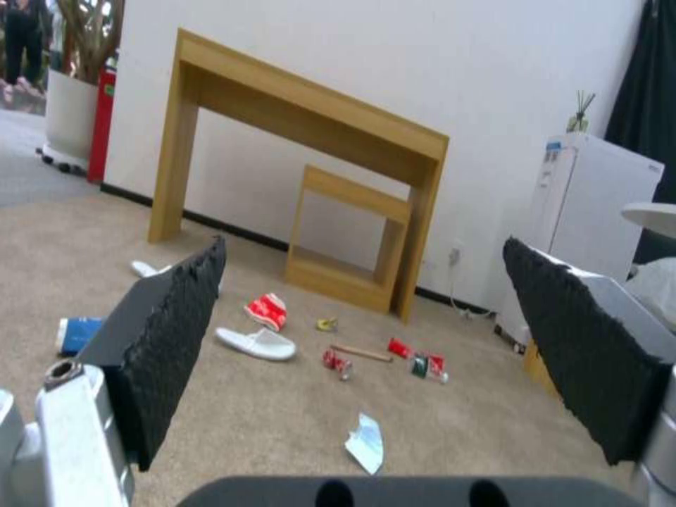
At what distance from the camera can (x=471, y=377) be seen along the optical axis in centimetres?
146.1

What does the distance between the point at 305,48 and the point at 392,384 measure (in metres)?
1.672

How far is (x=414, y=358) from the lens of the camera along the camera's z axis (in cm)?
130.3

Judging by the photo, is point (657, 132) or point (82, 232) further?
point (657, 132)

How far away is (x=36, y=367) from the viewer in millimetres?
732

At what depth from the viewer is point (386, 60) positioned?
218.5 centimetres

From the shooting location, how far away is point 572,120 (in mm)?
1933

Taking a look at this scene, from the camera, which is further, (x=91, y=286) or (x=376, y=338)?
(x=376, y=338)

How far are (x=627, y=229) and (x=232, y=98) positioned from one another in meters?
2.298

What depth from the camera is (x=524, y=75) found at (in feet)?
7.511

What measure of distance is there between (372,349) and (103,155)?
6.653 feet

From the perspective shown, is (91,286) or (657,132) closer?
(91,286)

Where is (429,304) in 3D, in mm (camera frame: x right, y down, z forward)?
(636, 265, 2332)

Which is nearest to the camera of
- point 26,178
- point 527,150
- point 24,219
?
point 24,219

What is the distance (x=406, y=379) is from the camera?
1.246m

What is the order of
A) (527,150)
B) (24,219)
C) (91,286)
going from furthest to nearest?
(527,150)
(24,219)
(91,286)

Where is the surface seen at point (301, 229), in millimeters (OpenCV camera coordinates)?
(-244, -125, 2283)

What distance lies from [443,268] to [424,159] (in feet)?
2.638

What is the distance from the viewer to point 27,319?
0.855 m

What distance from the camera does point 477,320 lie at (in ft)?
7.666

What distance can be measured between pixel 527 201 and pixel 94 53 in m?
3.141

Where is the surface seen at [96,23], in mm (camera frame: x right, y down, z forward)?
(-1637, -1176, 2262)

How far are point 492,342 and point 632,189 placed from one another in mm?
995
